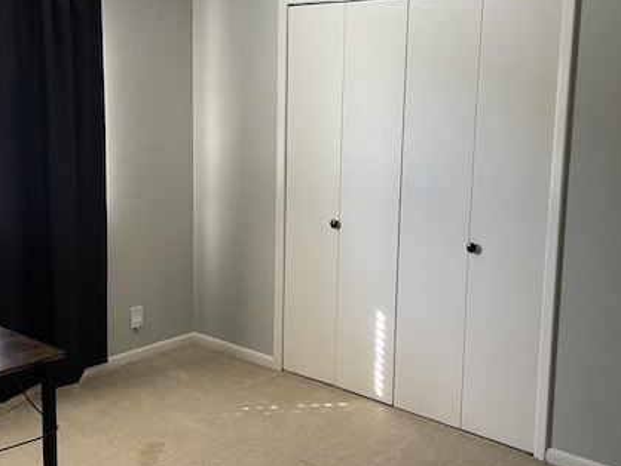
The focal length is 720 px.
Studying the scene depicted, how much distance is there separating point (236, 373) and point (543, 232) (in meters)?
1.92

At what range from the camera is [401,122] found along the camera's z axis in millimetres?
3390

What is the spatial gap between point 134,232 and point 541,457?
8.00ft

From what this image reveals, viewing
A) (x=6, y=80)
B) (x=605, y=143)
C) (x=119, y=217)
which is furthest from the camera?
(x=119, y=217)

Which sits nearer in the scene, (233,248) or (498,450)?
(498,450)

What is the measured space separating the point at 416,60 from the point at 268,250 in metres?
1.41

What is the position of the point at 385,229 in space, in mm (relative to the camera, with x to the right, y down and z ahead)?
(373, -19, 3539)

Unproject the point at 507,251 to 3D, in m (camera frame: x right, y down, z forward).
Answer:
(0.87, 0.08, 3.12)

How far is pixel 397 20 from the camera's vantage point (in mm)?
3334

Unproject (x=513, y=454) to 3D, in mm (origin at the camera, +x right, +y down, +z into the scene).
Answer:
(895, 978, 3165)

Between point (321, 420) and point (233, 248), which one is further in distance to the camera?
point (233, 248)

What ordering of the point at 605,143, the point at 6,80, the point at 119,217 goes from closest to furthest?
the point at 605,143 < the point at 6,80 < the point at 119,217

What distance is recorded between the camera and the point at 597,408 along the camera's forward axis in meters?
2.95

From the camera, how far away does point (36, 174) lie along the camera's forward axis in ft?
11.4

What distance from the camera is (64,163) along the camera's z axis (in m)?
3.55

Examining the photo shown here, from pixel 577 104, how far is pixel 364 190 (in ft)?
3.76

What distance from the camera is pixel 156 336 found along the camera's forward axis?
434 cm

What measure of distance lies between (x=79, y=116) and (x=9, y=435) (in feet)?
5.03

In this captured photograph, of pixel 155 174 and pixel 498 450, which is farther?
pixel 155 174

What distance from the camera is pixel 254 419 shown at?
3.49 meters

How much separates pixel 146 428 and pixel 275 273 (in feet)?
3.60

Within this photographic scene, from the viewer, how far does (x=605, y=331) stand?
288 cm

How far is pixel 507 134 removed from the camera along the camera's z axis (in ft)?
10.00
